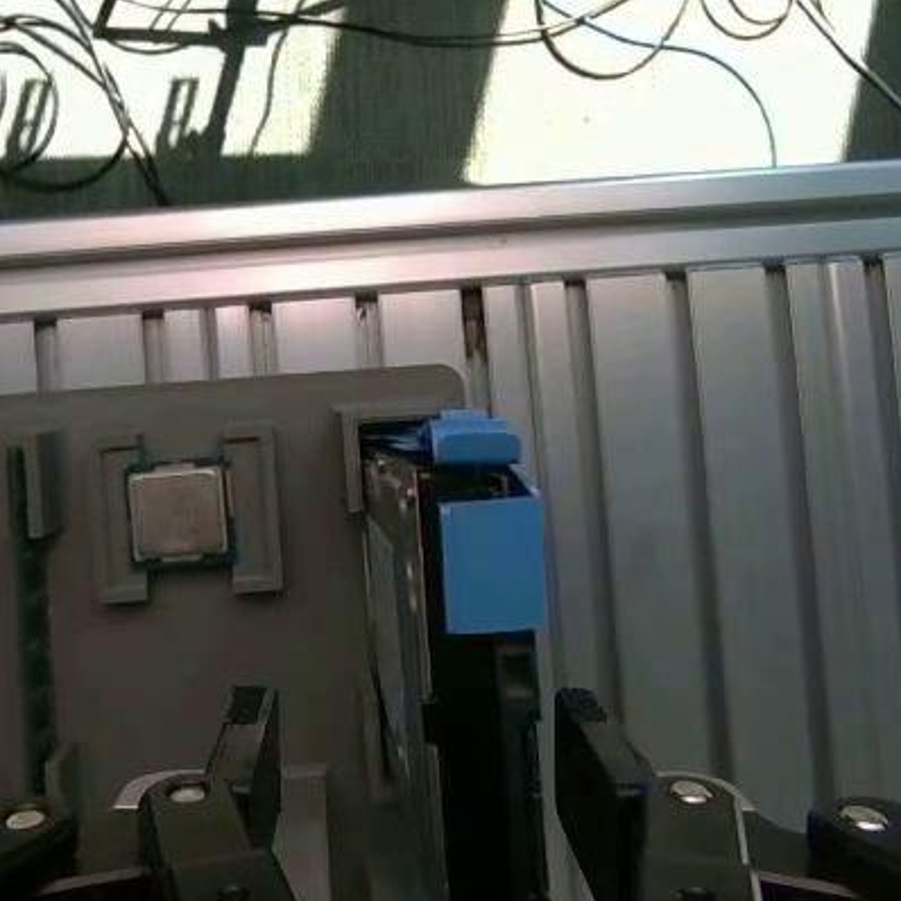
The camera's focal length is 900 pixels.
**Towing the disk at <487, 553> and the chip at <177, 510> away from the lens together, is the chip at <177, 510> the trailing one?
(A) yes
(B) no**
B

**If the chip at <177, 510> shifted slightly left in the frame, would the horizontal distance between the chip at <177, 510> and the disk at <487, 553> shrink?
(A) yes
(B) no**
B

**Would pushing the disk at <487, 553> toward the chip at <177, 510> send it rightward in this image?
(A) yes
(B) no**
B

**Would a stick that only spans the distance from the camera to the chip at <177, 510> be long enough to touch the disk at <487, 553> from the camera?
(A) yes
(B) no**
A

